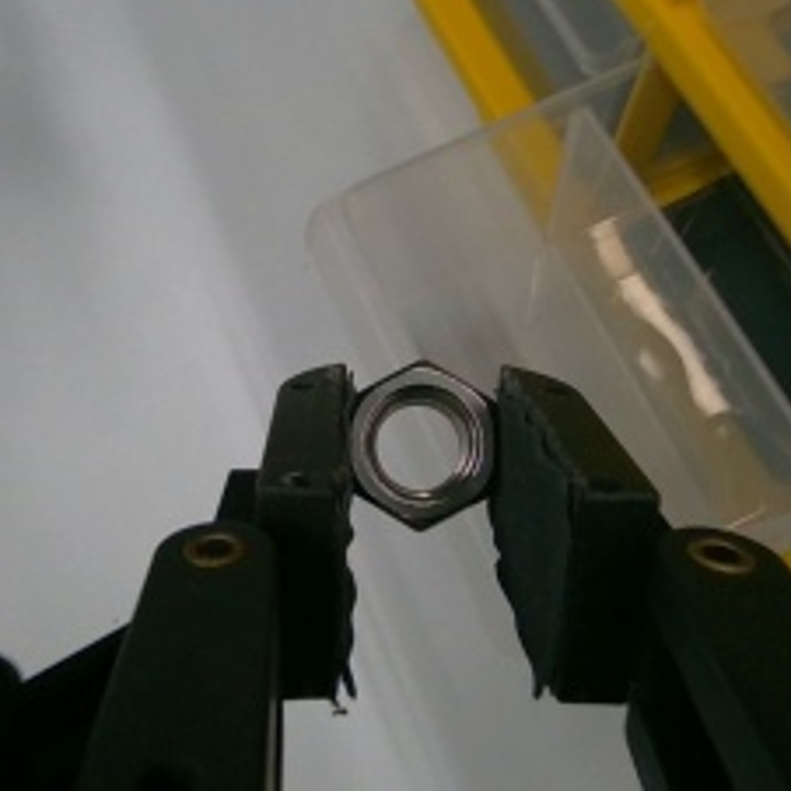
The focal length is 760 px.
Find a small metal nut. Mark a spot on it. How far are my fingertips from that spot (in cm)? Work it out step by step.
Where the fingertips would meet: at (405, 414), depth ~ 11.2 cm
Small metal nut: at (425, 386), depth ~ 11.4 cm
Ahead = object depth - fingertip depth = 11.4 - 11.2 = 0.2 cm
Right of the fingertips ~ 0.3 cm
Down from the fingertips ~ -0.4 cm
Straight-line distance = sqrt(ahead**2 + right**2 + down**2) = sqrt(0.2**2 + 0.3**2 + (-0.4)**2) = 0.5 cm
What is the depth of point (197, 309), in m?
0.30
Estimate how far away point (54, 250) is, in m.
0.32
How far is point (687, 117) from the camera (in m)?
0.23
